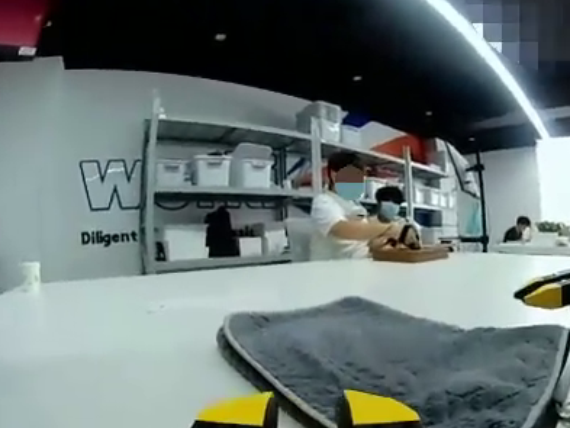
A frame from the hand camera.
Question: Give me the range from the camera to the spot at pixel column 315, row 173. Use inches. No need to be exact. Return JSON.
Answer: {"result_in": 113}

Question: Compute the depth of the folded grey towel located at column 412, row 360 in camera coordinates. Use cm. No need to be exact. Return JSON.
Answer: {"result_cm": 24}

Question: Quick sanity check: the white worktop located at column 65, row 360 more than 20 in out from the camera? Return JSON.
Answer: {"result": false}

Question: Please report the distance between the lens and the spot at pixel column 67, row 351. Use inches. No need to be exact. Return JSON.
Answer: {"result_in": 11}

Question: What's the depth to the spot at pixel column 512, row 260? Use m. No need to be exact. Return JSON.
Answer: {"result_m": 1.15}

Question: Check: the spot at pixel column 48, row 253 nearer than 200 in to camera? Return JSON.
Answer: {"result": true}

